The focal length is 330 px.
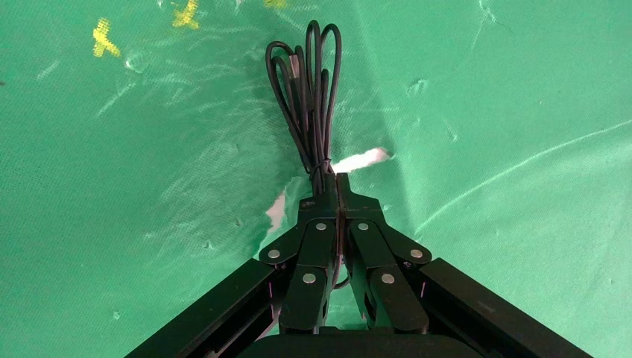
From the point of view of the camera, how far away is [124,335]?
18.6 centimetres

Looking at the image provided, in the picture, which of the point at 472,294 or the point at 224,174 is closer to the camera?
the point at 472,294

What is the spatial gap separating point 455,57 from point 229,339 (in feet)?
0.661

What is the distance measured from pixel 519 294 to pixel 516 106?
135 mm

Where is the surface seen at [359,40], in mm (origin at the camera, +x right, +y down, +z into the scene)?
(24, -84, 191)

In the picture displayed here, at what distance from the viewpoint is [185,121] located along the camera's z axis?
7.03 inches

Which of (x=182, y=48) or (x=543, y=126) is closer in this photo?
(x=182, y=48)

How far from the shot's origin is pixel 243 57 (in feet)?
0.592

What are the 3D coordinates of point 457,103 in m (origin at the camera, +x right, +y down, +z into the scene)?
(0.090, -0.051, 0.207)

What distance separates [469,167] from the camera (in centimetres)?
21.4

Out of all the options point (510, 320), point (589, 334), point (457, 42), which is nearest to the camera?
point (510, 320)

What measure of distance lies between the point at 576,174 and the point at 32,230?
1.122 ft

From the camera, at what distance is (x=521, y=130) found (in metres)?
0.218

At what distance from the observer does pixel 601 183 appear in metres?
0.235

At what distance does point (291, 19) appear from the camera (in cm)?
18.3

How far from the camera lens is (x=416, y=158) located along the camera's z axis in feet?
0.676

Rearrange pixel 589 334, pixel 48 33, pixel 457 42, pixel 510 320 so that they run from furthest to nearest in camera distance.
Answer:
1. pixel 589 334
2. pixel 457 42
3. pixel 48 33
4. pixel 510 320

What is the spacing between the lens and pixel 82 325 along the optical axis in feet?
0.593

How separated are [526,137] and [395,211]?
105 mm

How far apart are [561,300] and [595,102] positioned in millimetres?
147

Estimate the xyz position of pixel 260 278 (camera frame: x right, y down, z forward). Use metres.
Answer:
(-0.016, 0.027, 0.092)

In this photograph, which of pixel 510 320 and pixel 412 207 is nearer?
pixel 510 320

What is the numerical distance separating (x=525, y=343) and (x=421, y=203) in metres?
0.143
